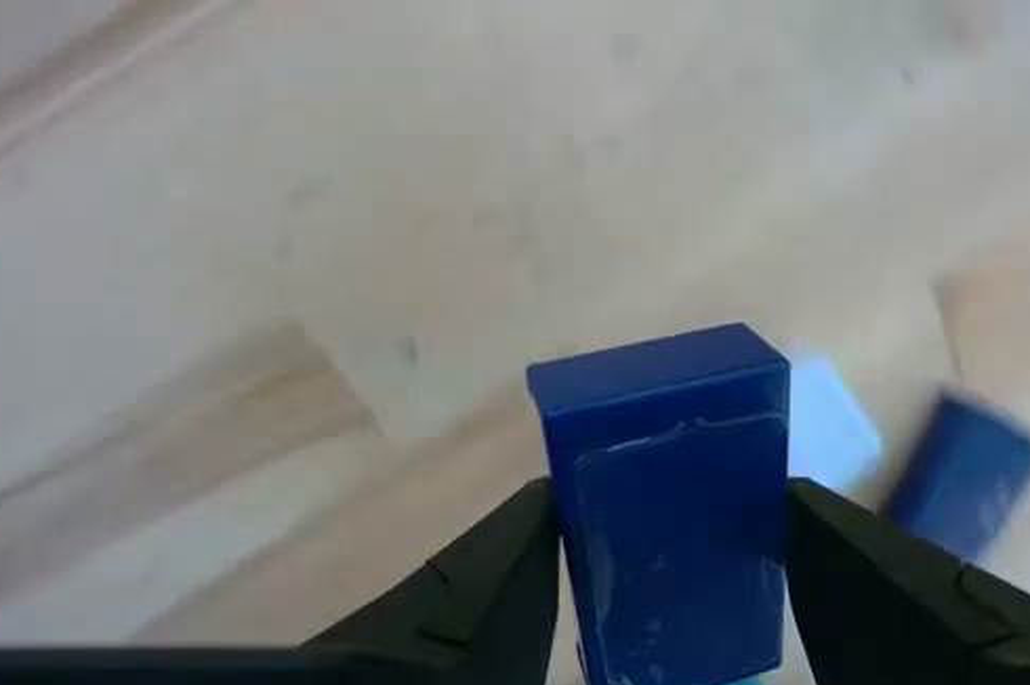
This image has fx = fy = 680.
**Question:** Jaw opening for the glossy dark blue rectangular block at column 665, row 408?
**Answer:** I'd say 1.2 in.

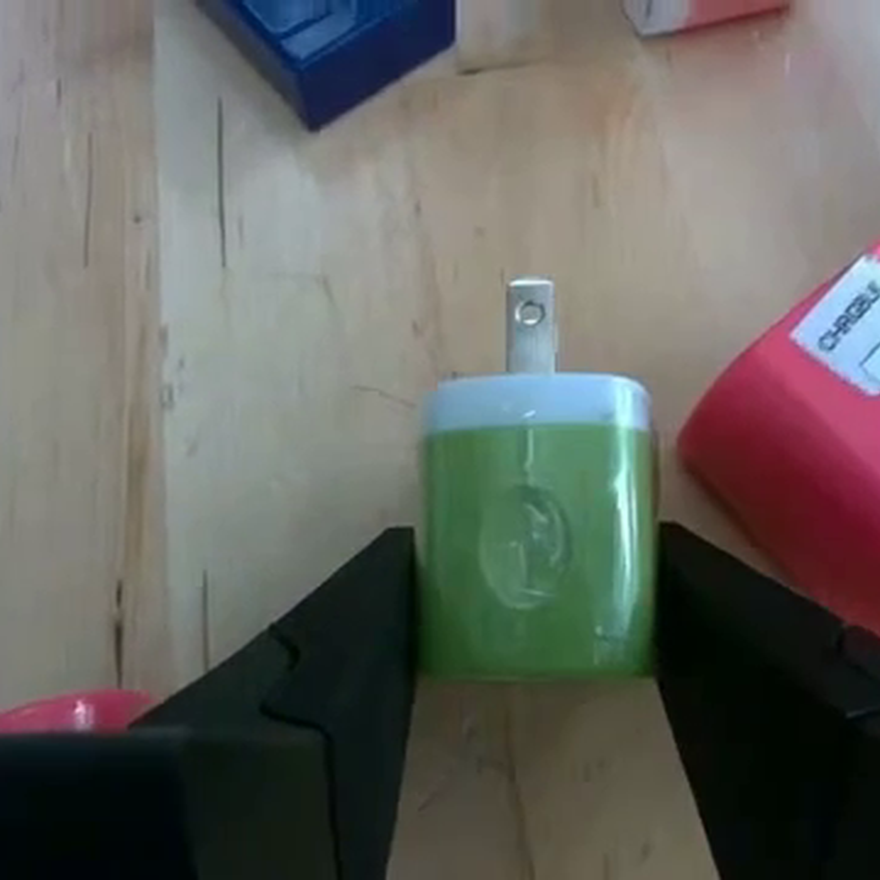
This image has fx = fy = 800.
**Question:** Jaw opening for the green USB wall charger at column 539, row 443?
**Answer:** I'd say 1.1 in.

